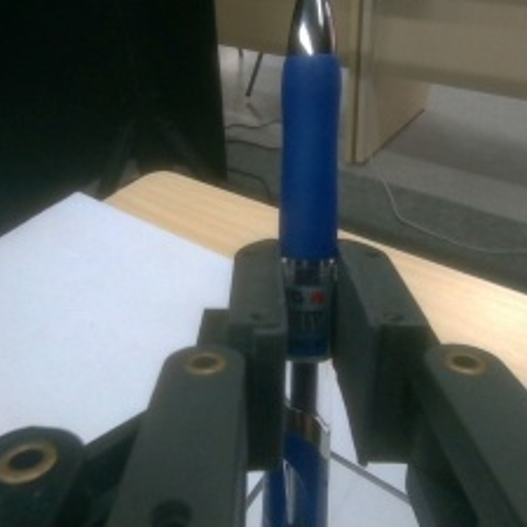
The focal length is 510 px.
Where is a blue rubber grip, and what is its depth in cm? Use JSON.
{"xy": [312, 78], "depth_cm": 8.4}
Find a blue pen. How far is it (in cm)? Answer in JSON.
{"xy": [293, 502], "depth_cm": 8.8}
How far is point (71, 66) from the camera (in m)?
1.01
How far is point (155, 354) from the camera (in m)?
0.32
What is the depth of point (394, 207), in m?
1.61
